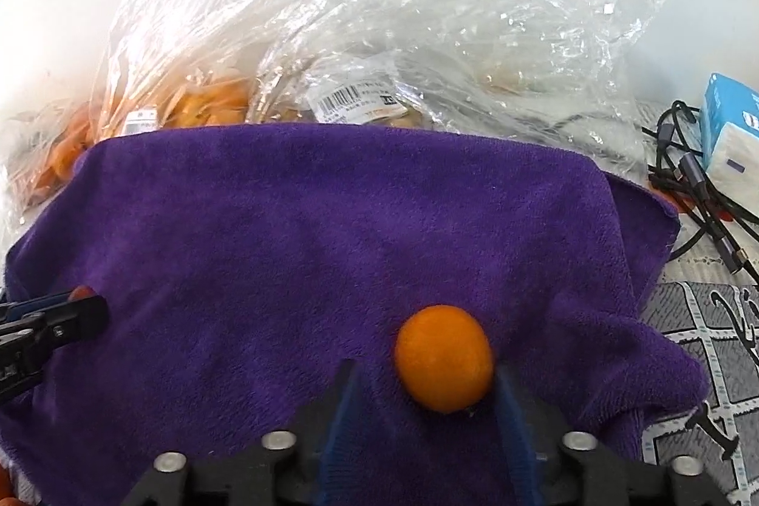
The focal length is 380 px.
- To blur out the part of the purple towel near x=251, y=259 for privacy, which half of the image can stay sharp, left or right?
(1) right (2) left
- 1
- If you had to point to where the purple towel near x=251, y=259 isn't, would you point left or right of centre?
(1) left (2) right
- 2
